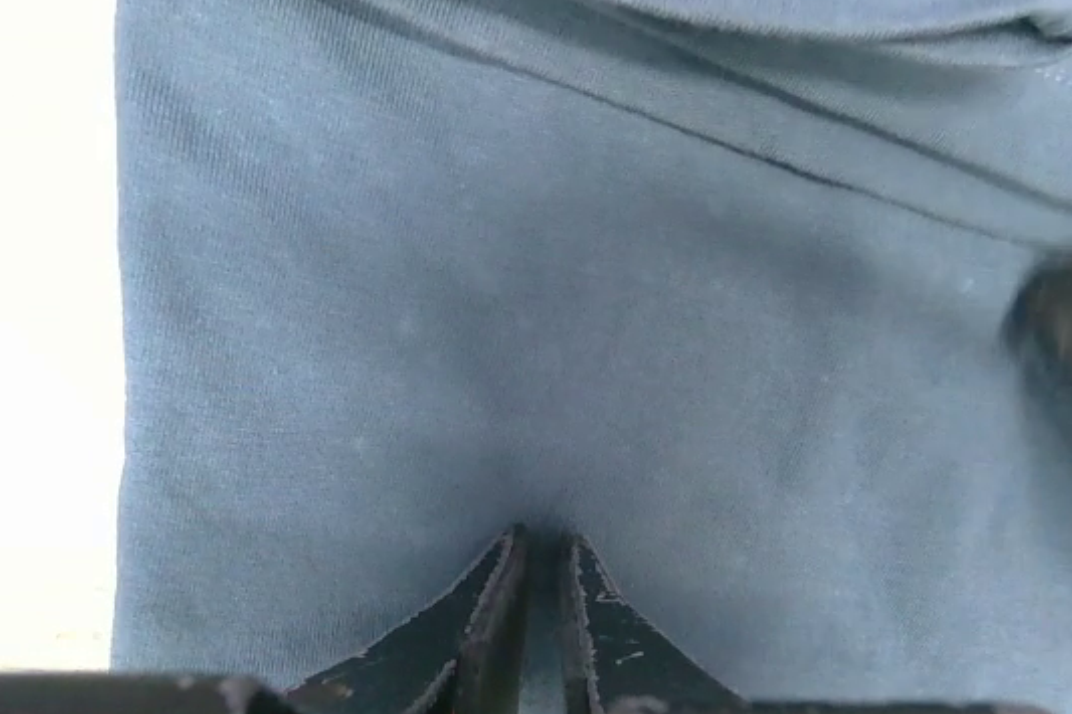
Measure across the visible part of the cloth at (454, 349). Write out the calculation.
True size ≈ 16.5 cm
Edges: (127, 349), (1028, 349)
Size in the image = 1028 - 127 = 901 px
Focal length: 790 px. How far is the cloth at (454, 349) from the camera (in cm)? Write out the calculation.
Distance from the camera = focal length · true size / size in the image = 790 · 16.5 / 901 = 14.5 cm
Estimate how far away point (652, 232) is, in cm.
13.5
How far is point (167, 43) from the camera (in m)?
0.104
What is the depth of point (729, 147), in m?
0.133
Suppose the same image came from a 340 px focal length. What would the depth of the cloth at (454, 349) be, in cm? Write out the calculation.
Distance from the camera = focal length · true size / size in the image = 340 · 16.5 / 901 = 6.2 cm
